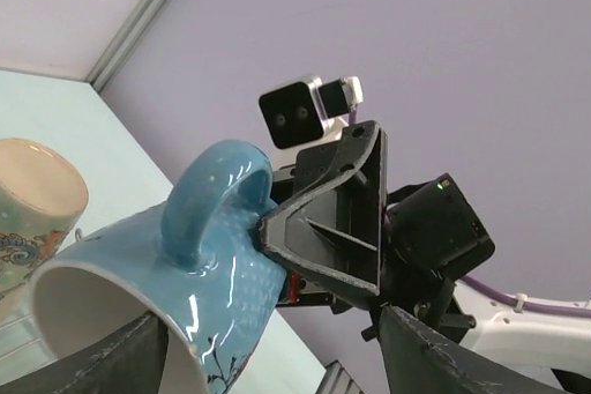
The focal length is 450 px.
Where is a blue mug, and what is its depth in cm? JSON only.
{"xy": [182, 260], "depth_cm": 14.9}
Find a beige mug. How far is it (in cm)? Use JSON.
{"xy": [5, 218], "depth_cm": 30.1}
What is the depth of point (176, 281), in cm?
14.6
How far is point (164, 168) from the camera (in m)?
0.89
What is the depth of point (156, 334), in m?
0.14
